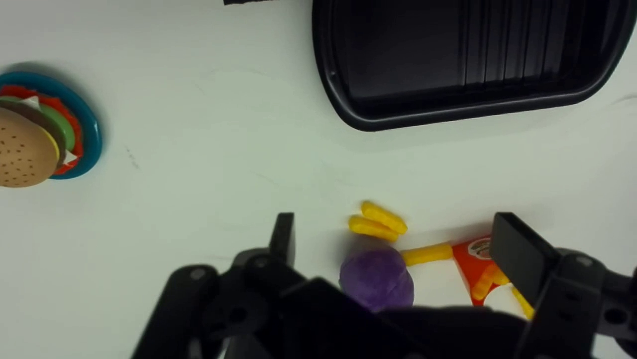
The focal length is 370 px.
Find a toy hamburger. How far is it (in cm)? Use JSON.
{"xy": [50, 128], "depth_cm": 28.9}
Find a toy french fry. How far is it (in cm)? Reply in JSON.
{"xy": [374, 212], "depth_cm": 37.3}
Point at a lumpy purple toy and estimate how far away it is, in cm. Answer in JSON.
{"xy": [376, 283], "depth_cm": 34.9}
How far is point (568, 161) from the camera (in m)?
0.371
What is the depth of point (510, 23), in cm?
31.0
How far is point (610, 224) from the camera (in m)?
0.407
